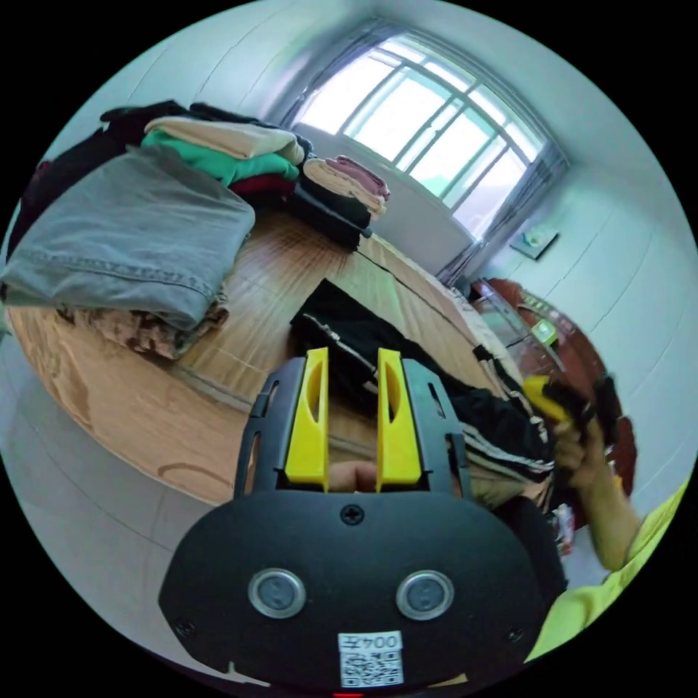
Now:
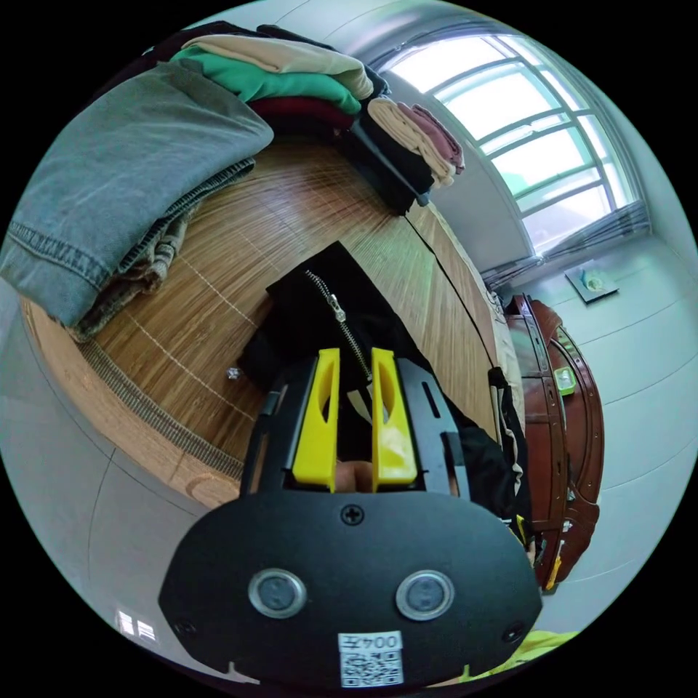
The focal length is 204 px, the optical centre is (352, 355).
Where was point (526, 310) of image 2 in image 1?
[487, 291]
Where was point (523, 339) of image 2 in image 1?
[495, 317]
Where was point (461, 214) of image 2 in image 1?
[400, 232]
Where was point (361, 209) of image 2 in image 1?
[325, 254]
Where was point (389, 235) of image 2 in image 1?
[352, 268]
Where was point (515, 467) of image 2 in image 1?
[532, 419]
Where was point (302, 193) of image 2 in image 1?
[282, 252]
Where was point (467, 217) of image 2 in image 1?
[406, 233]
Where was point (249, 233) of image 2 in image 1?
[264, 286]
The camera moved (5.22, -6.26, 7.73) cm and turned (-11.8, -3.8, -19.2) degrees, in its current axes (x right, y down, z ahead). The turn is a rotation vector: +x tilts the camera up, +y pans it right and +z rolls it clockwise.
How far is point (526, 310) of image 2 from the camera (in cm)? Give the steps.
Same point in image 1: (487, 291)
Lens distortion: too large to triangulate
Depth ≈ 157.7 cm
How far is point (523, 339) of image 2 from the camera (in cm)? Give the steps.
Same point in image 1: (495, 317)
Lens distortion: too large to triangulate
Depth ≈ 139.9 cm
